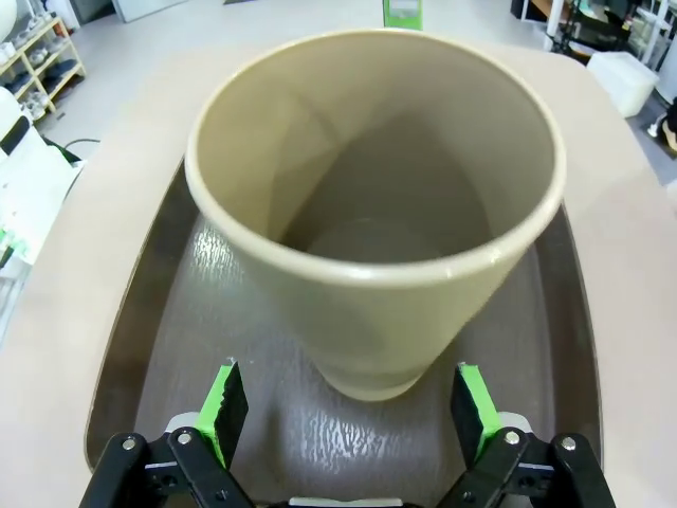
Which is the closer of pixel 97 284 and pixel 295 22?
pixel 97 284

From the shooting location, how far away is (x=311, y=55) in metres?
0.10

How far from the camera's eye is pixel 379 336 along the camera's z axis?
3.35 inches

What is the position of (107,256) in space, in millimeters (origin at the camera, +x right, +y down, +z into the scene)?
(-190, -5, 269)

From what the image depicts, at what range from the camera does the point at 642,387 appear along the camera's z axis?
18.3 centimetres

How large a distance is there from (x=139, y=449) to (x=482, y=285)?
0.09m

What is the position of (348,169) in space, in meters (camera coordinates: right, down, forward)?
(0.002, -0.035, 0.143)

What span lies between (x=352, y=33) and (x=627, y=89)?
2.12 m

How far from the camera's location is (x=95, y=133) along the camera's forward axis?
1.81 metres

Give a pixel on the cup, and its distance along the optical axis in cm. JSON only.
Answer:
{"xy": [376, 159], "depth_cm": 14.0}

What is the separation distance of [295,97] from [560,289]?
0.637 feet

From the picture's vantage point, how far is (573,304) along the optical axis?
7.92 inches

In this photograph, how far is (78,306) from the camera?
24.6 centimetres

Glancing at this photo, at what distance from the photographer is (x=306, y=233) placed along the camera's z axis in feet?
0.49

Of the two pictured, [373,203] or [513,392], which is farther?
[513,392]

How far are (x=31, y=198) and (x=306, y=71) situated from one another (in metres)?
0.51

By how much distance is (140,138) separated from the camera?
345 millimetres
